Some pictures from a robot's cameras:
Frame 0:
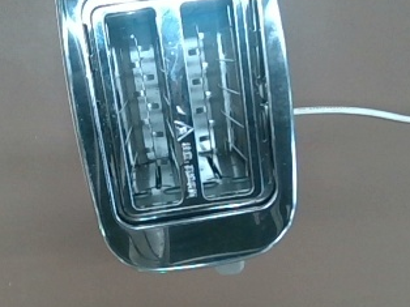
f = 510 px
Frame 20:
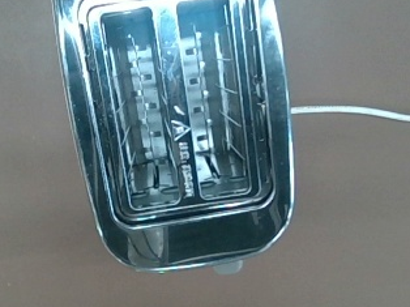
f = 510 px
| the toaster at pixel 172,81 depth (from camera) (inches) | 14.1 |
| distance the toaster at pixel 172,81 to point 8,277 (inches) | 13.3 |
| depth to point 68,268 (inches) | 21.9 |
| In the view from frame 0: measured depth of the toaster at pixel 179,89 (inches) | 14.2 |
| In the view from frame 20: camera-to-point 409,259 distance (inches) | 23.5 |
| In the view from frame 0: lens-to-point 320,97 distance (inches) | 21.8 |
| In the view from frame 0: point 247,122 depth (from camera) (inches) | 14.5 |
